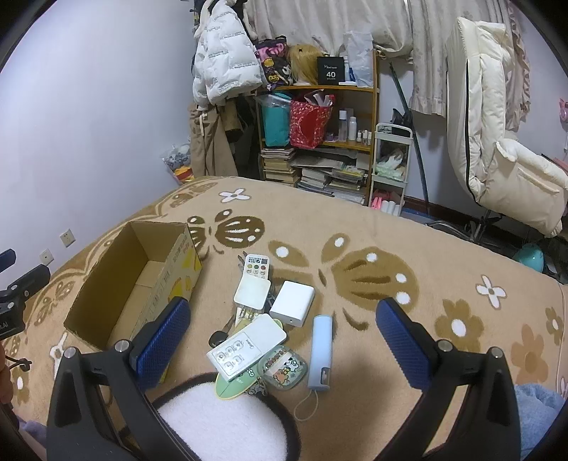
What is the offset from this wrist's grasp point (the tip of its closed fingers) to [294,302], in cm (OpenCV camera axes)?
(1.5, 6.2, 18.6)

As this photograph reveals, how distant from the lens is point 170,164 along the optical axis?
4.070 ft

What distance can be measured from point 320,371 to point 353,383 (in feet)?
0.177

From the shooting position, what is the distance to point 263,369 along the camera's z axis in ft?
0.752

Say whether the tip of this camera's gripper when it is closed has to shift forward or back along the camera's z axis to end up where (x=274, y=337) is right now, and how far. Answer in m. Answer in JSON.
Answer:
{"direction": "forward", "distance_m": 0.144}

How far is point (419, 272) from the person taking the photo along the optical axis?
1.168ft

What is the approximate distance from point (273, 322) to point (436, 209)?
4.544 feet

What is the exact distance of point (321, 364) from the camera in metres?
0.235

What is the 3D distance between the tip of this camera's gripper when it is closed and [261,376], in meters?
0.171

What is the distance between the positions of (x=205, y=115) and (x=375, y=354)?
4.438ft

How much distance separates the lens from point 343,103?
1051mm

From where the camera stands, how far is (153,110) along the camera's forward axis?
1066 mm

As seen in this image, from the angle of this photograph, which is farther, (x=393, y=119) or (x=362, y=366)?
(x=393, y=119)

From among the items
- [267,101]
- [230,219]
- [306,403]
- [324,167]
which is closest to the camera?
[306,403]

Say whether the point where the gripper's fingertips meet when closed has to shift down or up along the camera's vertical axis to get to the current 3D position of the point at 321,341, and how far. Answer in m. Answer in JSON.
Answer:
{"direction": "down", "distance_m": 0.103}

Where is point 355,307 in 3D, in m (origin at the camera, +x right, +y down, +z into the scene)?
(0.113, 0.114, 0.320)

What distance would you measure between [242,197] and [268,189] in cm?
8.4

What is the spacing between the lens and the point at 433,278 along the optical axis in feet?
1.111

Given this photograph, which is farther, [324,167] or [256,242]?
[324,167]

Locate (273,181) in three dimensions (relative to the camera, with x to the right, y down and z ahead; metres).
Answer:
(-0.064, -0.348, 1.361)

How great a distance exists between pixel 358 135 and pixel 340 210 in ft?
2.516

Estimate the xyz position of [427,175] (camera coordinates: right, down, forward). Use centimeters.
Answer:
(89.9, -37.7, 111.2)

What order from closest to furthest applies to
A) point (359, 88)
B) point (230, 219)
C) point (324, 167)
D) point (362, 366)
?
point (362, 366), point (230, 219), point (359, 88), point (324, 167)

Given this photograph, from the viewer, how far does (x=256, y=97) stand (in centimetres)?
104.8

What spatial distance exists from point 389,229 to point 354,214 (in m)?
0.098

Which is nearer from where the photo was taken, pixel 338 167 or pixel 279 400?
pixel 279 400

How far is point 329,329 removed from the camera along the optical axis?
276 mm
